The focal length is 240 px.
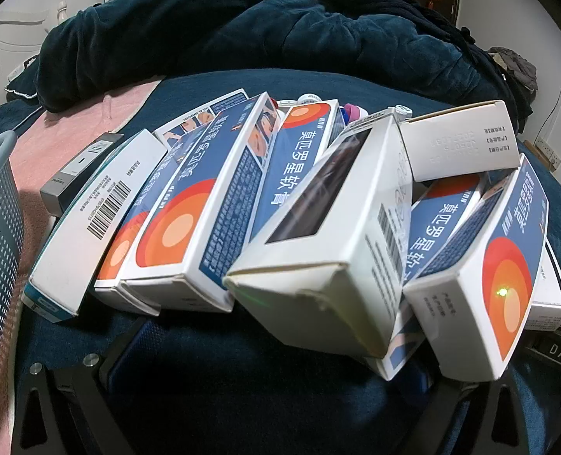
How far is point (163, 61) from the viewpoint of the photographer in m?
0.407

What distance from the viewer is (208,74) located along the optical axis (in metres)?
0.438

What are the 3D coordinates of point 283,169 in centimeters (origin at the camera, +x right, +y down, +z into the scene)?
(0.2, -2.9, 11.8)

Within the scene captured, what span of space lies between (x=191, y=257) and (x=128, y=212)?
0.257 feet

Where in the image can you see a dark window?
(320, 198)

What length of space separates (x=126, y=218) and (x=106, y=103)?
42.8 cm

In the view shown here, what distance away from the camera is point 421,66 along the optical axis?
392 millimetres

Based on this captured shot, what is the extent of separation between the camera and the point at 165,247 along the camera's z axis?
0.080m

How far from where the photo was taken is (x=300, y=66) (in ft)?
1.548

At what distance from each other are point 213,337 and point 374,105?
0.379 m

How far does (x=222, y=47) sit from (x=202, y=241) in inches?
21.70

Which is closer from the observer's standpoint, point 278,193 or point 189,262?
point 189,262

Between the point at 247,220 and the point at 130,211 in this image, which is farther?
the point at 130,211

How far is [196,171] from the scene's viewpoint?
0.108 metres

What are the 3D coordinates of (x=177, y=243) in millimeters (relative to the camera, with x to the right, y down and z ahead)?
(-36, 5, 79)

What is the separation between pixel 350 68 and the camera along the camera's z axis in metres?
0.447

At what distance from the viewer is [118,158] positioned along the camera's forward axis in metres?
0.118

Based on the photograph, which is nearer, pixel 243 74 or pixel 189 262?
pixel 189 262
